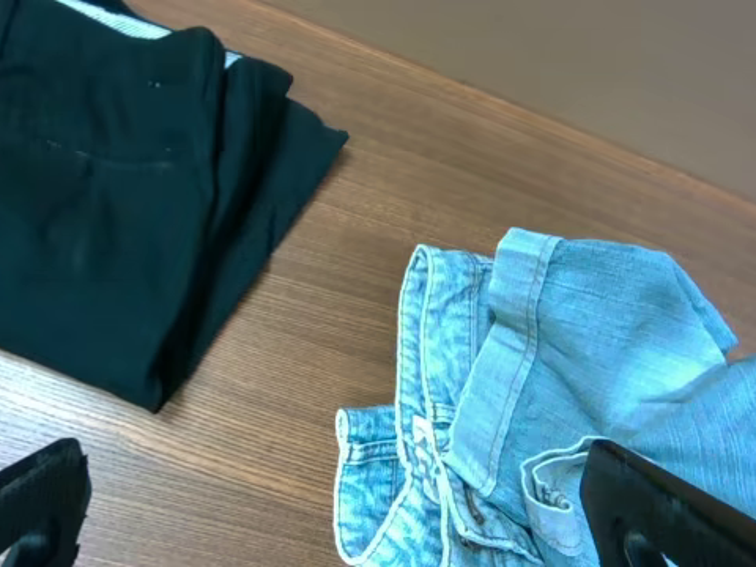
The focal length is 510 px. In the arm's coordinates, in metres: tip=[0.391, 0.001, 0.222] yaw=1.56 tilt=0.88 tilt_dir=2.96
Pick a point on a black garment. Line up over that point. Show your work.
Black garment: at (77, 172)
Going straight down, the gripper lands at: (255, 490)
Gap right in the image ≈ -0.127 m
Gap up in the image ≈ 0.182 m
Image right, in the arm's axes = (cos(yaw), sin(yaw)) = (cos(1.56), sin(1.56)) = (0.011, 1.000)
Image up, in the arm's axes = (-sin(yaw), cos(yaw)) = (-1.000, 0.011)
Move = gap right × image right + gap up × image up = -0.127 × (0.011, 1.000) + 0.182 × (-1.000, 0.011) = (-0.183, -0.125) m
Target = tip + move = (0.391, 0.001) + (-0.183, -0.125) = (0.208, -0.124) m
Distance to move = √((-0.183)² + (-0.125)²) = 0.222 m
Lined up to begin with (within 0.02 m)? 0.222 ≥ 0.02, so no
